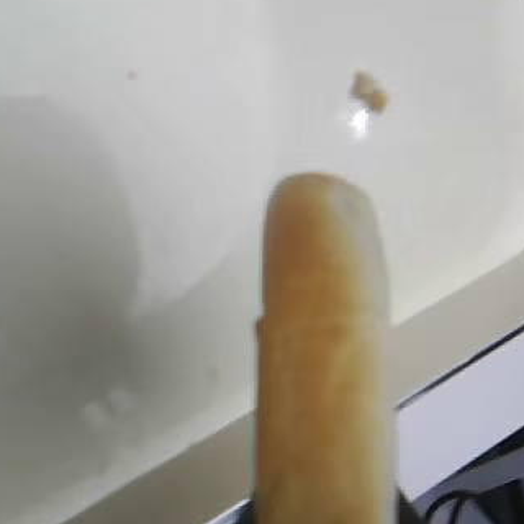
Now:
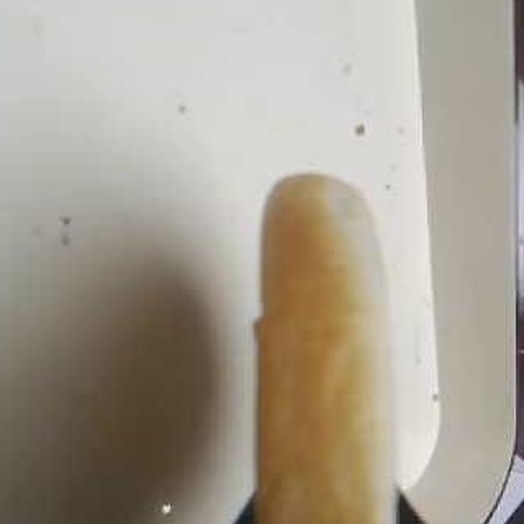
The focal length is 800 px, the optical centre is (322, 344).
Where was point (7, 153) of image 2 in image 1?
out of view
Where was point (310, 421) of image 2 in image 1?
moved
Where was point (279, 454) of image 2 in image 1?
moved
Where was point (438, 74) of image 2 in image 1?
out of view
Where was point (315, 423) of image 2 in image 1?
moved
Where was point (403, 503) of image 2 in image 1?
on the gripper
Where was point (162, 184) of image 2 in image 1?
out of view
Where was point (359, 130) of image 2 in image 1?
out of view
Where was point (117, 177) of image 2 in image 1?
out of view
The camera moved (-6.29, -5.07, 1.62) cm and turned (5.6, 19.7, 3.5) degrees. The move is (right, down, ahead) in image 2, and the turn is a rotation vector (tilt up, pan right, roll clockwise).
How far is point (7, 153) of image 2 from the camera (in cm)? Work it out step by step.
In image 1: out of view, so can't triangulate
Depth ≈ 12.8 cm
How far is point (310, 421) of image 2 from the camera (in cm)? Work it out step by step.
In image 1: it moved, so can't triangulate
Depth ≈ 7.7 cm
